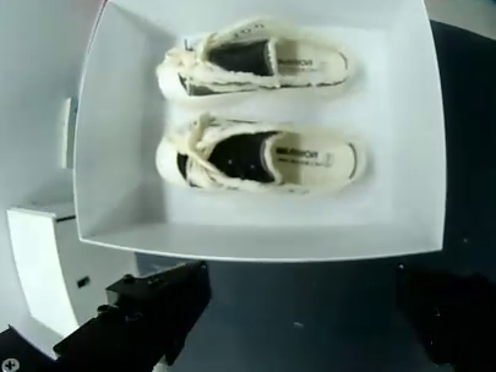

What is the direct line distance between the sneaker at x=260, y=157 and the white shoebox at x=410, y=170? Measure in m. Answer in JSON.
{"result_m": 0.172}
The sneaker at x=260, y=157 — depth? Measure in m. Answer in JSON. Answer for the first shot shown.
{"result_m": 0.269}
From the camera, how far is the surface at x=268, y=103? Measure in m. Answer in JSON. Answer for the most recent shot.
{"result_m": 0.337}
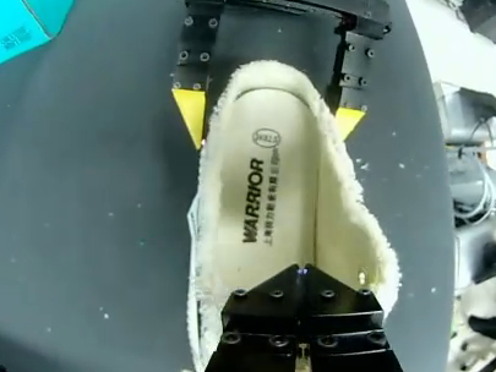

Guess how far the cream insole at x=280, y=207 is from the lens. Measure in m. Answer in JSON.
{"result_m": 0.158}
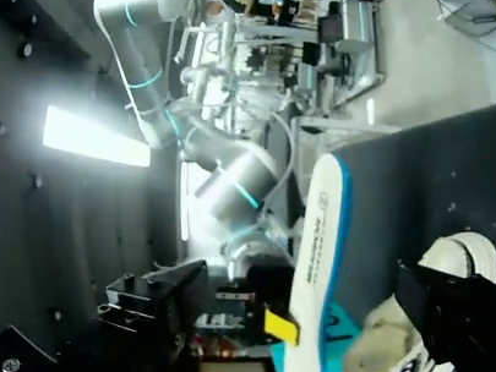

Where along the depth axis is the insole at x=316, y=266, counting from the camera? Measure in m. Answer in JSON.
{"result_m": 0.167}
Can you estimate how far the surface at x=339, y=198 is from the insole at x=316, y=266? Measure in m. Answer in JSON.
{"result_m": 0.055}
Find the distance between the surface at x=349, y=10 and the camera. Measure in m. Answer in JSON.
{"result_m": 1.527}
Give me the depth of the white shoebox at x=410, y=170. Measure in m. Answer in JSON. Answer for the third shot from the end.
{"result_m": 0.252}
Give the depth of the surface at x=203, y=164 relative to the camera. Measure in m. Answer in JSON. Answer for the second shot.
{"result_m": 0.134}
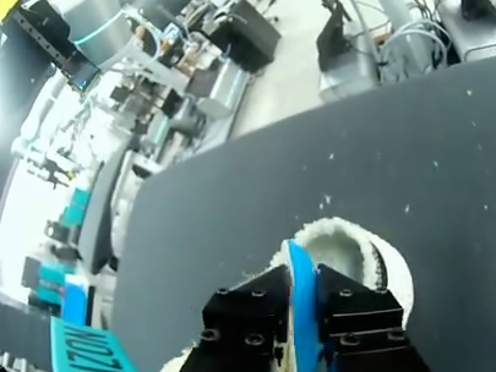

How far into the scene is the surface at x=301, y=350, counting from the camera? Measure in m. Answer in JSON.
{"result_m": 0.083}
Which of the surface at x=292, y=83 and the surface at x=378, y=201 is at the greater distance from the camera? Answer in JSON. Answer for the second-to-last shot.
{"result": "surface at x=292, y=83"}
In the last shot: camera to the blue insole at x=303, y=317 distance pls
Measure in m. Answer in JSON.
{"result_m": 0.087}
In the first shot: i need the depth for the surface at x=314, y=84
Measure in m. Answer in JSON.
{"result_m": 0.285}
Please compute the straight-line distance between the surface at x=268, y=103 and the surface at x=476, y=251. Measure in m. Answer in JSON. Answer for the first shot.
{"result_m": 0.404}
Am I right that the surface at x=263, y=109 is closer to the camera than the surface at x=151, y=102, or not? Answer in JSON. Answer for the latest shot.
{"result": true}
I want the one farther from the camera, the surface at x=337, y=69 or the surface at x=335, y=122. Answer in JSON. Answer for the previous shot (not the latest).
{"result": "surface at x=337, y=69"}
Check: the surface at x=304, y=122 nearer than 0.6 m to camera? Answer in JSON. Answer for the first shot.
{"result": true}
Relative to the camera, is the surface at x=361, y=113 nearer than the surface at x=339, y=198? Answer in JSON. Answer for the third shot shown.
{"result": false}
